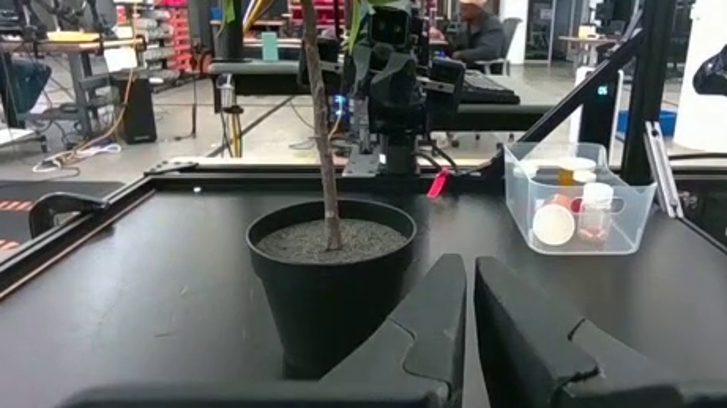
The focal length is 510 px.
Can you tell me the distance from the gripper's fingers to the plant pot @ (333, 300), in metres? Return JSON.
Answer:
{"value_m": 0.256}
